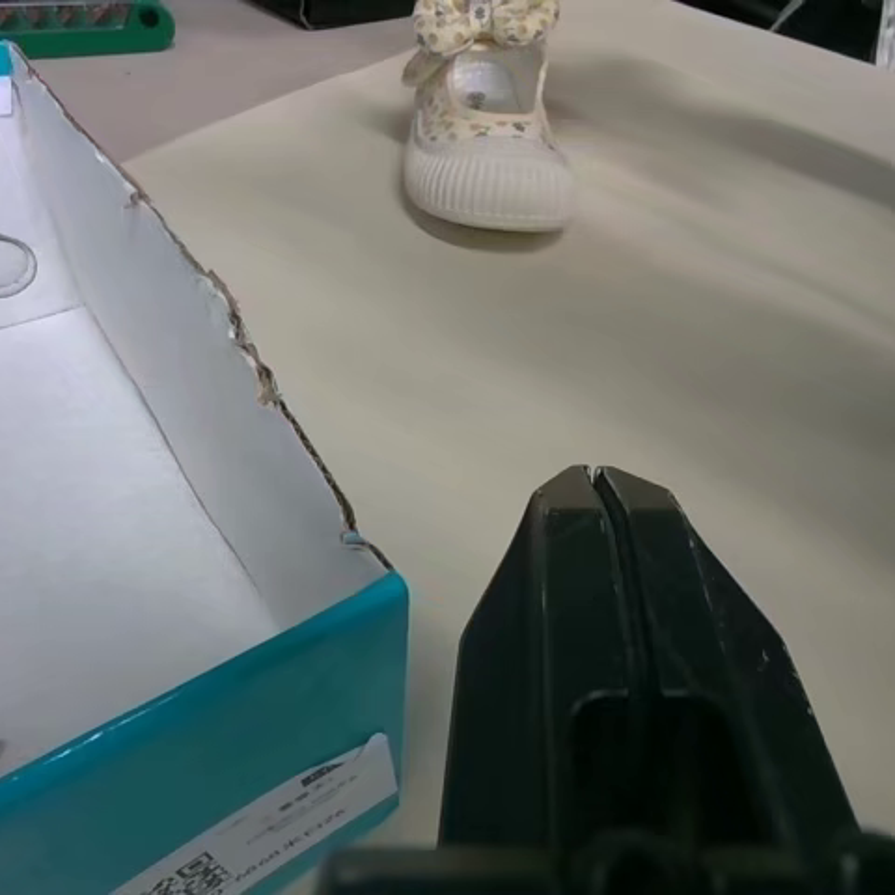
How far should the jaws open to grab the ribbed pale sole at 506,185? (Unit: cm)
4.0
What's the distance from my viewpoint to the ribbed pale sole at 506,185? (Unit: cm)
31.9
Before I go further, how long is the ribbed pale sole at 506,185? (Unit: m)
0.077
